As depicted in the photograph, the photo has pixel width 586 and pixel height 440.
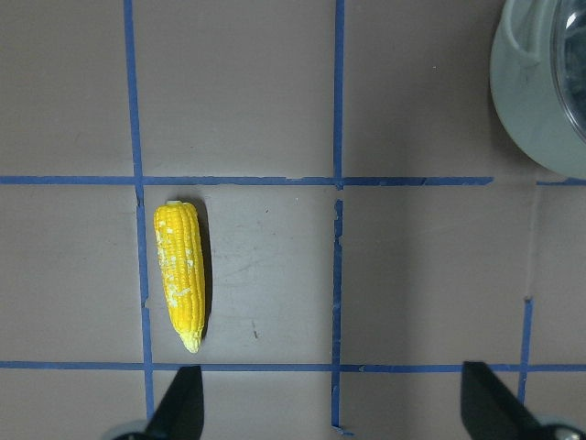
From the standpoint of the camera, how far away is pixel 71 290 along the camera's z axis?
52.9 centimetres

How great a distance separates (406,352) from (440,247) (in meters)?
0.14

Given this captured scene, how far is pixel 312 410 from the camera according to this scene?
551 mm

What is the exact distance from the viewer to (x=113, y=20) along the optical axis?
47.8 cm

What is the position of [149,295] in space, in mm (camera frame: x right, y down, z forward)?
(-182, 92, 530)

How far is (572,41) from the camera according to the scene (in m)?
0.37

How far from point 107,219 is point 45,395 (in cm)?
25.2

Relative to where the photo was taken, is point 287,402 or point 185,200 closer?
point 185,200

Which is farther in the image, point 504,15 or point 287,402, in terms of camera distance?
point 287,402

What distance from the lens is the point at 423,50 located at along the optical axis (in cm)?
48.2

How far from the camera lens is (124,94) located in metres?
0.49

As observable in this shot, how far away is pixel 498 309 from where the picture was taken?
1.736ft

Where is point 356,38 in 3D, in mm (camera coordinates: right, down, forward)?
(69, -207, 480)

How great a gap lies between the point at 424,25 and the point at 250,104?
21.6 centimetres

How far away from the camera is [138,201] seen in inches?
20.13

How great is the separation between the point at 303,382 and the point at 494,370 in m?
0.24

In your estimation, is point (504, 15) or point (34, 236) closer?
point (504, 15)

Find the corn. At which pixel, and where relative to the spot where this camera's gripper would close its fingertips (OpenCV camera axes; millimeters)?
(179, 276), offset (-143, 4, 318)
